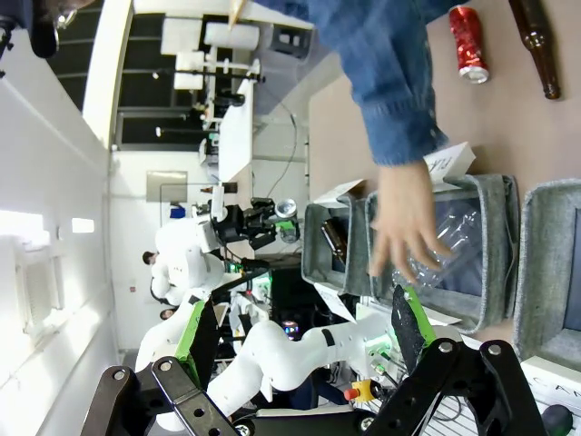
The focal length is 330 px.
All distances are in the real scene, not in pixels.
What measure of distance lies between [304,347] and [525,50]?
2.415 feet

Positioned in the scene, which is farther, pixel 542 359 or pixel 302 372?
pixel 302 372

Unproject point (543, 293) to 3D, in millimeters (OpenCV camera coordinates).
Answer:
(300, 77, 295)

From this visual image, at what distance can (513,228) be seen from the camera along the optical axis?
35.8cm

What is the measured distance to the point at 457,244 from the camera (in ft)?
1.509

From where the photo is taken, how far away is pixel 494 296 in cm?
34.3

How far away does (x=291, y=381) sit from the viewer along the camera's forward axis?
2.340 ft

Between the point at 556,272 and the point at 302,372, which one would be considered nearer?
the point at 556,272

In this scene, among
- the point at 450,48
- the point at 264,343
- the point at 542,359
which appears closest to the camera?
the point at 542,359

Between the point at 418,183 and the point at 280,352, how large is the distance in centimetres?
52.3

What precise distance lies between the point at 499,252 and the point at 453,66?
1.039 feet

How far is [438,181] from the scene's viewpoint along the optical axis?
39.7cm

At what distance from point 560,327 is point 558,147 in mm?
219

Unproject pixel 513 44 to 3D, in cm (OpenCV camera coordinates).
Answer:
(31.1, -25.0, 32.0)

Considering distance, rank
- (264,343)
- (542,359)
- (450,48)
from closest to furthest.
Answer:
1. (542,359)
2. (450,48)
3. (264,343)

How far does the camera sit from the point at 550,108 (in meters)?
0.292

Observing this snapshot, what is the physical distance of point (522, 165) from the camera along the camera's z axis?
1.153 feet

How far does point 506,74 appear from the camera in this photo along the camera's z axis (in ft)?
1.150

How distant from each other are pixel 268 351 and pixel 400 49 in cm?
65.2

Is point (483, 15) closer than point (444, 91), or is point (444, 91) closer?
point (483, 15)

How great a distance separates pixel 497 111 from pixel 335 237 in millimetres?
431

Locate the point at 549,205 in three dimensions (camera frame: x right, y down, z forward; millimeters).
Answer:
(284, -23, 273)

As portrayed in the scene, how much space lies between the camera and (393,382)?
766mm
